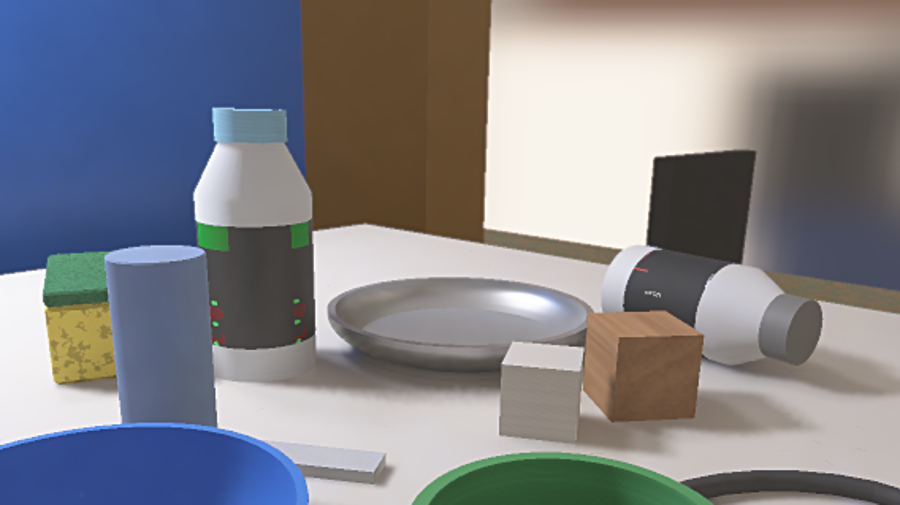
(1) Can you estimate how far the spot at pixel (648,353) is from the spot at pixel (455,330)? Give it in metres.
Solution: 0.13 m.
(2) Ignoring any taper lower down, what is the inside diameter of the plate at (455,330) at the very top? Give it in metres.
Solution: 0.13 m.
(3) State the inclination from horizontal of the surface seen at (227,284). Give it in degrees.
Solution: 90 deg.
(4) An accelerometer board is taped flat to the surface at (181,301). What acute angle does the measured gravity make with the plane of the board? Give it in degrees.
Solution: 0 deg.
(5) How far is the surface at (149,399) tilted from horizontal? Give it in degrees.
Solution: 90 deg.
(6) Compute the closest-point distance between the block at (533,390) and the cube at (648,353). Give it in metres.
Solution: 0.01 m.
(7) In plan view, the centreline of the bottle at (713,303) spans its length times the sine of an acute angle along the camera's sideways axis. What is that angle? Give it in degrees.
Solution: 37 deg.
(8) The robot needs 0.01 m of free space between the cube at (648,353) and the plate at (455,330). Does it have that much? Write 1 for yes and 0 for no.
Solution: 1
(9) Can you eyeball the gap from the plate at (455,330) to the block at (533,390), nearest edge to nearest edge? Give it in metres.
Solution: 0.02 m.
